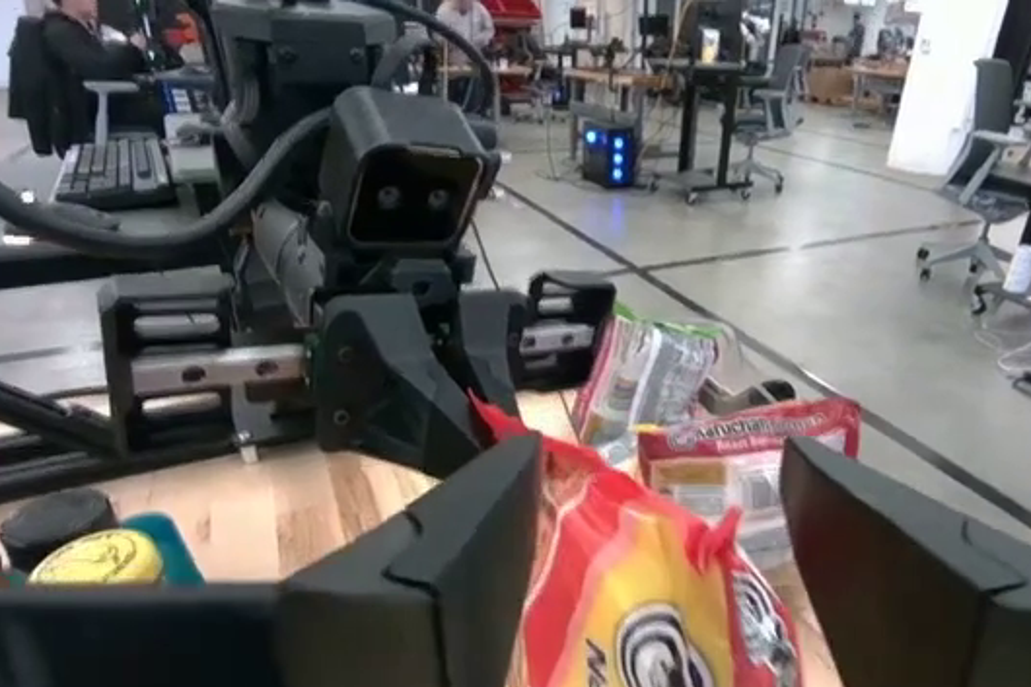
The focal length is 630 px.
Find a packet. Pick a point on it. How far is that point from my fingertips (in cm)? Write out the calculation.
Where the fingertips would meet: pixel (666, 461), depth ≈ 10.9 cm
Packet: pixel (711, 460), depth ≈ 36.0 cm
Forward = object depth - fingertip depth = 36.0 - 10.9 = 25.1 cm
Right of the fingertips ≈ 5.0 cm
Down from the fingertips ≈ 4.2 cm
Straight-line distance = sqrt(forward^2 + right^2 + down^2) = sqrt(25.1^2 + 5.0^2 + 4.2^2) = 25.9 cm
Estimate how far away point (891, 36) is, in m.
6.25
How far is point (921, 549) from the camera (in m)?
0.07
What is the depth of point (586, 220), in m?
4.67
